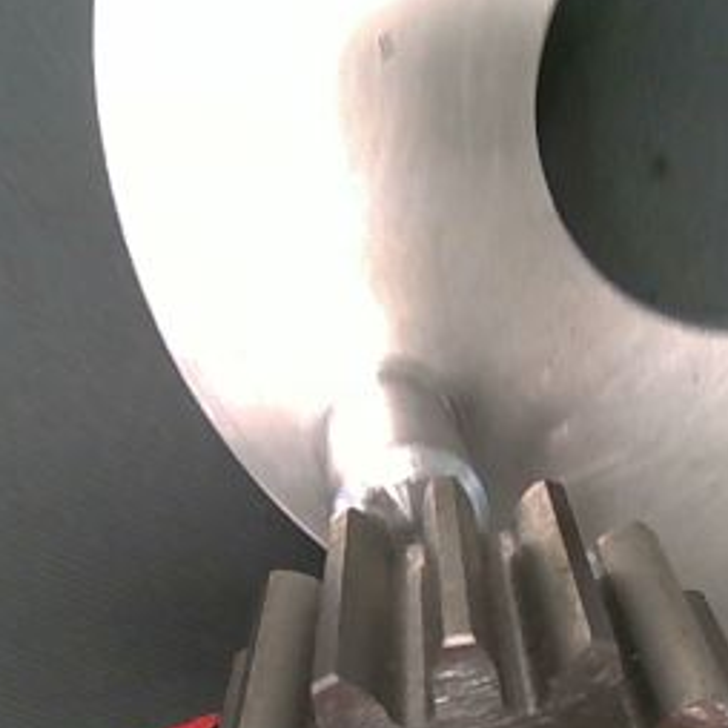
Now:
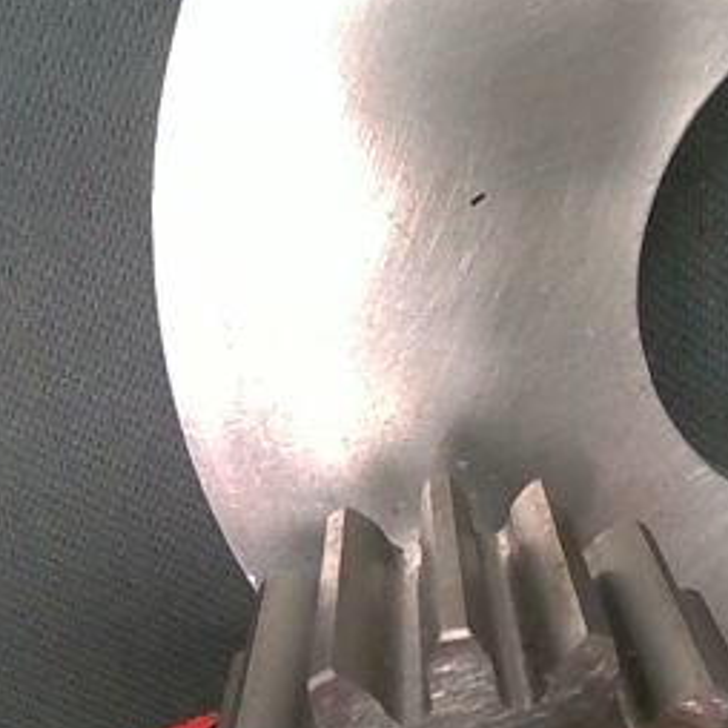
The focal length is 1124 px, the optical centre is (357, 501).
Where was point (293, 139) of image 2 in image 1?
[210, 25]
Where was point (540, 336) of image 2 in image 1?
[445, 193]
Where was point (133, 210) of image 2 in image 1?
[76, 105]
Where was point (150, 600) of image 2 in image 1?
[120, 469]
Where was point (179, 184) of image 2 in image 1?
[113, 74]
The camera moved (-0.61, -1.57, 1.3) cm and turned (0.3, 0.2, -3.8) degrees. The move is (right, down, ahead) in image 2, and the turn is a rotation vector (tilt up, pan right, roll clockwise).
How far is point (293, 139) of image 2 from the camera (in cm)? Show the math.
In image 1: (210, 25)
Lens distortion: small
Without the rotation = (210, 25) rotated by (-0.3, -0.2, 3.8) degrees = (238, 23)
Shift in y = 23 − 139 = -116 px
Pixels from centre = 23 − 501 = -478 px
Depth = (focal length × move down − pixels from centre × move ahead) ÷ shift = (1124 × (-1.57) − (-478) × 1.3) ÷ (-116) = (-1764.68 − (-621.4)) ÷ (-116) = -1143.28 ÷ (-116) = 9.9 cm
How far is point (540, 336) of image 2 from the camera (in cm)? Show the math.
In image 1: (445, 193)
Lens distortion: small
Without the rotation = (445, 193) rotated by (-0.3, -0.2, 3.8) degrees = (461, 206)
Shift in y = 206 − 336 = -130 px
Pixels from centre = 206 − 501 = -295 px
Depth = (focal length × move down − pixels from centre × move ahead) ÷ shift = (1124 × (-1.57) − (-295) × 1.3) ÷ (-130) = (-1764.68 − (-383.5)) ÷ (-130) = -1381.18 ÷ (-130) = 10.6 cm
